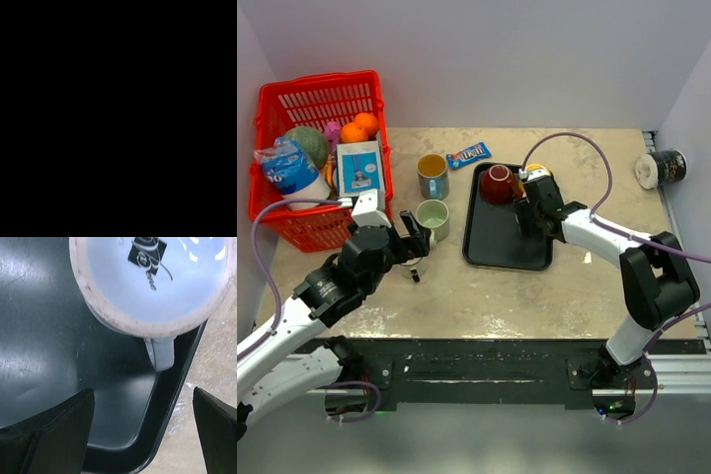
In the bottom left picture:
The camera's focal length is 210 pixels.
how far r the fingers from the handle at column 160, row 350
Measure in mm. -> I'd put it at 36 millimetres.
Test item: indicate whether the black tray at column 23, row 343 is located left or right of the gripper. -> Going by the photo, left.
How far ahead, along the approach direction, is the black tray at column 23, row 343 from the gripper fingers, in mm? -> 43 millimetres ahead.
